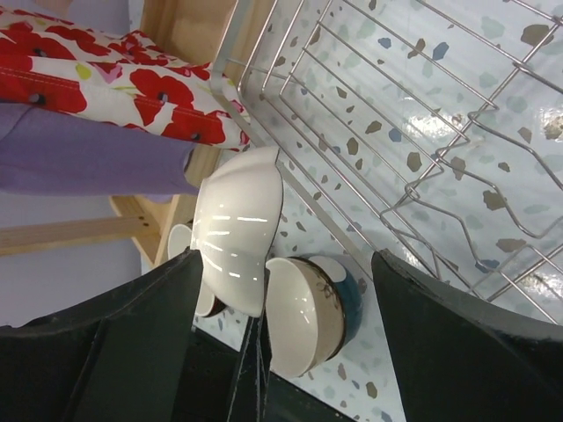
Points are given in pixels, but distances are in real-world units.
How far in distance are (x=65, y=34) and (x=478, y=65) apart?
472 mm

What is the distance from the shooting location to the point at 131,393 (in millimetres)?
85

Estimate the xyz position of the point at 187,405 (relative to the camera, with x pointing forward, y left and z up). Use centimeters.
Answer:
(20.1, 5.9, -11.1)

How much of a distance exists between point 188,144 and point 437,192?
27.3cm

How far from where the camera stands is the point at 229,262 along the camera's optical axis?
0.580 feet

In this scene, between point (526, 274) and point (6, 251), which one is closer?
point (526, 274)

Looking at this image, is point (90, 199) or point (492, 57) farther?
point (90, 199)

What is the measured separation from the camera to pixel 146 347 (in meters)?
0.093

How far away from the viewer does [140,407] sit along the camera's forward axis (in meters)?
0.090

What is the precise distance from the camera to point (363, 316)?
38.8 cm

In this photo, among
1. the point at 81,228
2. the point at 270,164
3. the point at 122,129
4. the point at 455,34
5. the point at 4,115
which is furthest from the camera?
the point at 81,228

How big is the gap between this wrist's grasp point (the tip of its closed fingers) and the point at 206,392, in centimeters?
12.1

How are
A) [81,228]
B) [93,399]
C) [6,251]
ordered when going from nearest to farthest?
[93,399]
[6,251]
[81,228]

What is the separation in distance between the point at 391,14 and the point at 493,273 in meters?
0.258

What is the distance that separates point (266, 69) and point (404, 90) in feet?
0.647

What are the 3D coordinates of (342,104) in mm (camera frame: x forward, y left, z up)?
(378, -59, 123)

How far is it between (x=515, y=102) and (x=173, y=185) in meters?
0.328

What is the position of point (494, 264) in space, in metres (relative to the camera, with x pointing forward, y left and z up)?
(0.293, -0.176, -0.041)

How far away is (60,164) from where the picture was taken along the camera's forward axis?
29.1 centimetres

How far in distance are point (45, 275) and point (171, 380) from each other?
0.712 m

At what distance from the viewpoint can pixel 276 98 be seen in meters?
0.442

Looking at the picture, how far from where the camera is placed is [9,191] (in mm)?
270

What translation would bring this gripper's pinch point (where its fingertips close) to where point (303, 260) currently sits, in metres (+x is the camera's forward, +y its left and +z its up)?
(0.205, -0.016, -0.027)

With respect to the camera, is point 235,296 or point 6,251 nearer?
point 235,296

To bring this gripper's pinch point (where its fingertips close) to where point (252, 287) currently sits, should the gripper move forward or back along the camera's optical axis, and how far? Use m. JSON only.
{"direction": "forward", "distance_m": 0.024}

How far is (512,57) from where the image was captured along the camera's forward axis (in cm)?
26.5

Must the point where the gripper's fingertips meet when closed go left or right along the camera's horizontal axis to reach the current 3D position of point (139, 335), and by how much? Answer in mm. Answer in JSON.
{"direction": "left", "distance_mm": 37}
